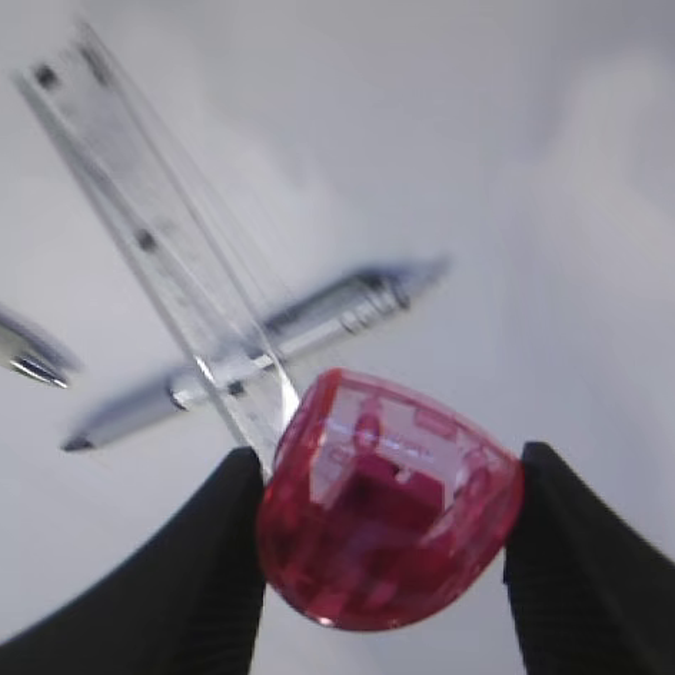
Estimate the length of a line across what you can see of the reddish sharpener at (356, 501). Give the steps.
True size ~ 3.6 cm
Endpoints: (275, 461), (485, 566)
Size in the image = sqrt((485 - 275)**2 + (566 - 461)**2) = 235 px
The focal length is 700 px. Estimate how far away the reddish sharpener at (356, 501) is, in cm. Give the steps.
Distance from the camera = focal length * true size / size in the image = 700 * 3.6 / 235 = 10.7 cm
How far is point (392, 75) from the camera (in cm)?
18.2
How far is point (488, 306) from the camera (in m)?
0.206
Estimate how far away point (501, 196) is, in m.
0.192
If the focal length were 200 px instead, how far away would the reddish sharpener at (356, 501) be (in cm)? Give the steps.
Distance from the camera = focal length * true size / size in the image = 200 * 3.6 / 235 = 3.1 cm
